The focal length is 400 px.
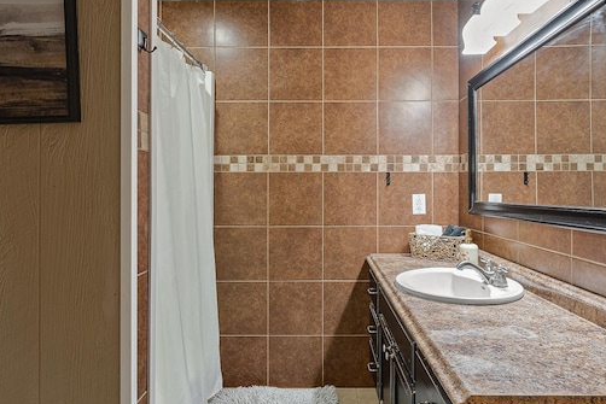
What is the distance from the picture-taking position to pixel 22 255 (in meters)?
0.94

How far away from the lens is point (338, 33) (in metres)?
2.45

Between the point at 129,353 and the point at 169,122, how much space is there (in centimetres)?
103

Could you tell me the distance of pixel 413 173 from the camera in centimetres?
247

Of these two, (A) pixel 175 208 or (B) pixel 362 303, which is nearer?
(A) pixel 175 208

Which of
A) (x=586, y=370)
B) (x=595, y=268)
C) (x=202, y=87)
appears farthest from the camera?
(x=202, y=87)

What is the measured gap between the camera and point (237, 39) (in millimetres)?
2449

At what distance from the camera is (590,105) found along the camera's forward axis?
1281 millimetres

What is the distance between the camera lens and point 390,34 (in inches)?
96.3

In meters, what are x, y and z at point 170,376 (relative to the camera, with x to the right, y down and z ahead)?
(-0.54, 0.71, 1.66)

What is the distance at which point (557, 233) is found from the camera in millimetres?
1486

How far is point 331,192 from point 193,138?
3.00 ft

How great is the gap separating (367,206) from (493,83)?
37.9 inches

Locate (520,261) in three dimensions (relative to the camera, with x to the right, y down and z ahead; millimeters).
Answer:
(947, 256, 1752)

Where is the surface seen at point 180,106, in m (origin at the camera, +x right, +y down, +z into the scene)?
(-0.54, -0.42, 1.77)

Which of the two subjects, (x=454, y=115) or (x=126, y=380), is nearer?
(x=126, y=380)

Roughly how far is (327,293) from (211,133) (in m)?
1.19

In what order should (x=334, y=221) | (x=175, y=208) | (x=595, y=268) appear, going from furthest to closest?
(x=334, y=221) > (x=175, y=208) > (x=595, y=268)

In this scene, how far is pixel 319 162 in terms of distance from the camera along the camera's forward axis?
247 centimetres

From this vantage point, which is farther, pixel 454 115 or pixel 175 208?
pixel 454 115

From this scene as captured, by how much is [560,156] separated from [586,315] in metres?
0.56

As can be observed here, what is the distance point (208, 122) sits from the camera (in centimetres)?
220

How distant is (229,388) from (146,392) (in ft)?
4.95
